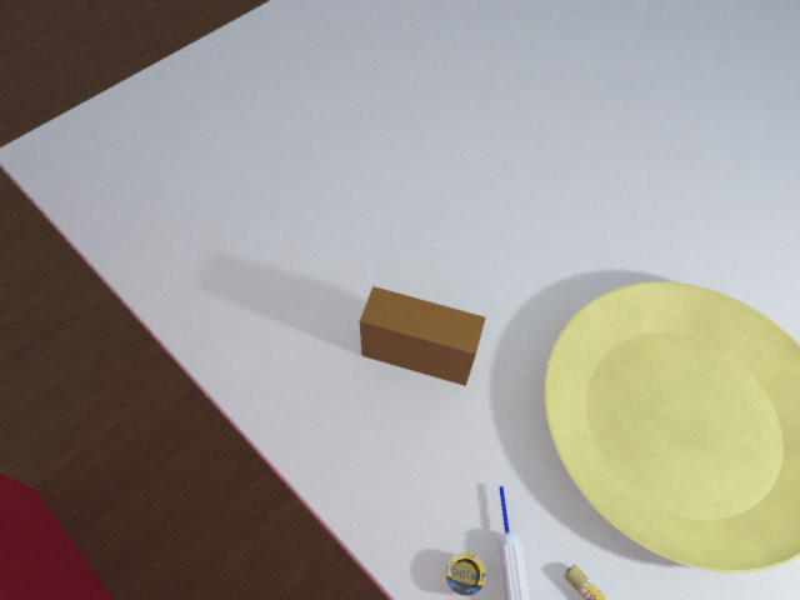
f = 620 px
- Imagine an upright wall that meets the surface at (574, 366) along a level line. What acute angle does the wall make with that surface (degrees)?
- Approx. 63 degrees
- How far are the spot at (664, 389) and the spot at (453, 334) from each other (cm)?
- Approx. 23 centimetres
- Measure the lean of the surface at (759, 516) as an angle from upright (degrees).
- Approx. 65 degrees
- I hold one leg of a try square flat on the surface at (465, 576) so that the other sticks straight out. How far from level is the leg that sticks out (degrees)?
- Approx. 90 degrees
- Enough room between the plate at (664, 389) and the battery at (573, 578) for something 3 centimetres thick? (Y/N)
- Y
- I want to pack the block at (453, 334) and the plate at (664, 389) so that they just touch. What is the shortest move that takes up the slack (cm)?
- Approx. 7 centimetres
